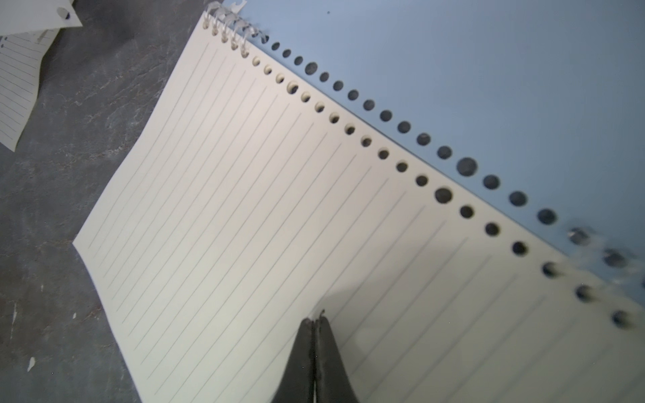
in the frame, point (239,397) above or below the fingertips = below
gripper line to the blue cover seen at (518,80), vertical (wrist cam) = up 8.8cm
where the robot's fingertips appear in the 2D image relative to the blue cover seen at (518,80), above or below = below
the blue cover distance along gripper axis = 2.9cm
